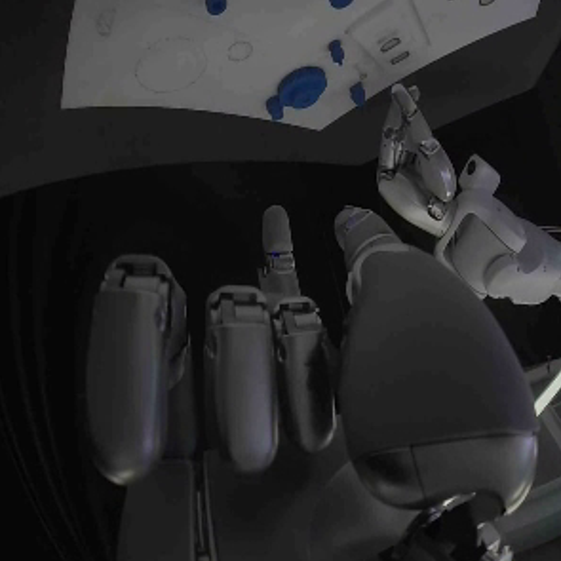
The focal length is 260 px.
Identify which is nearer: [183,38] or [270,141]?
[183,38]

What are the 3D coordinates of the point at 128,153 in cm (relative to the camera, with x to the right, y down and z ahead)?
(-20.1, -12.6, 28.8)

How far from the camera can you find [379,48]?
0.738ft

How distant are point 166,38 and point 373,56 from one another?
8.72 inches

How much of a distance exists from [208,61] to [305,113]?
19.4 centimetres

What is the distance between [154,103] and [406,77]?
13.51 inches

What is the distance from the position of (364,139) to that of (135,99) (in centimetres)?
49.7

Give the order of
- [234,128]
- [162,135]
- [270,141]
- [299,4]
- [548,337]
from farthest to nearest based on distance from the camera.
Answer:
[548,337] → [270,141] → [234,128] → [162,135] → [299,4]

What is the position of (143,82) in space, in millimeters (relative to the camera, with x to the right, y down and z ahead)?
(-130, -137, 190)

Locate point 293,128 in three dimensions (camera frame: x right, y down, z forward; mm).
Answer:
(17, -205, 402)

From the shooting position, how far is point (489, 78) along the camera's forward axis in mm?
333

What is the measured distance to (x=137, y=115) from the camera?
0.759 ft

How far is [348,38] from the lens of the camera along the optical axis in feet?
0.705

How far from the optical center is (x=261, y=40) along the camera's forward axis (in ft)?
0.637

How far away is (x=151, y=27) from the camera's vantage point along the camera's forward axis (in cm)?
14.1

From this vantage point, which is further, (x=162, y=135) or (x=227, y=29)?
(x=162, y=135)

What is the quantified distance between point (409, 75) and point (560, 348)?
128.7 cm

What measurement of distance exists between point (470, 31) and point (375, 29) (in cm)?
14.9

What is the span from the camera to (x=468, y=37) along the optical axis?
0.688 feet

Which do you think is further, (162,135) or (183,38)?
(162,135)

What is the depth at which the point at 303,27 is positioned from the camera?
190mm

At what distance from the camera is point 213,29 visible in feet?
0.544

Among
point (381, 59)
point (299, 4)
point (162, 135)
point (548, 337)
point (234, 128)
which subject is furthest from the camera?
point (548, 337)
